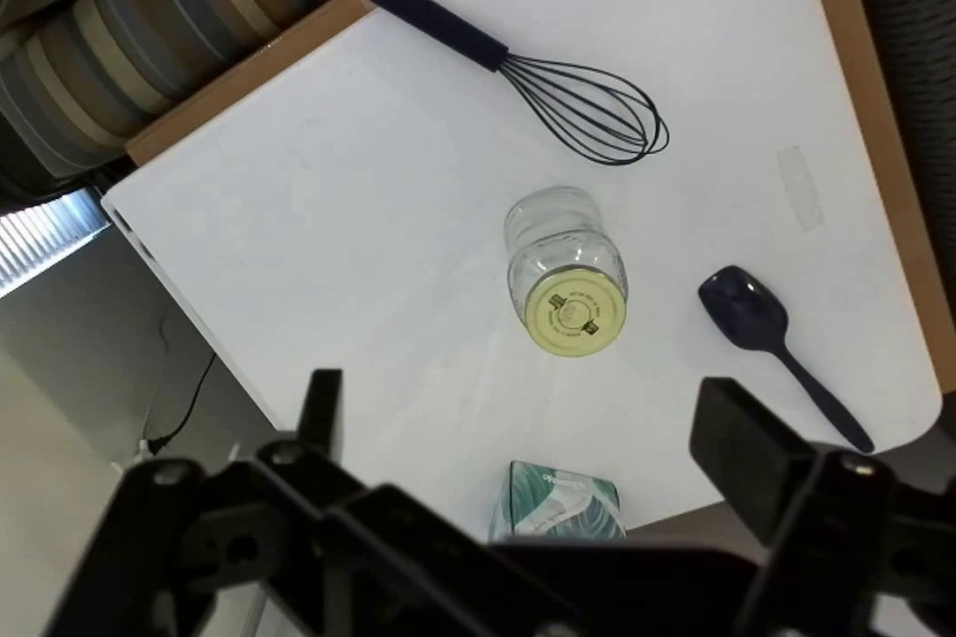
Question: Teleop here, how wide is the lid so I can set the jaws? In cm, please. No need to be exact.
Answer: 7

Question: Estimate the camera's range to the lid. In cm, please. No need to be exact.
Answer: 44

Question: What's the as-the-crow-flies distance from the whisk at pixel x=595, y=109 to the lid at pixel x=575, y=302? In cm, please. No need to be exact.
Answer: 20

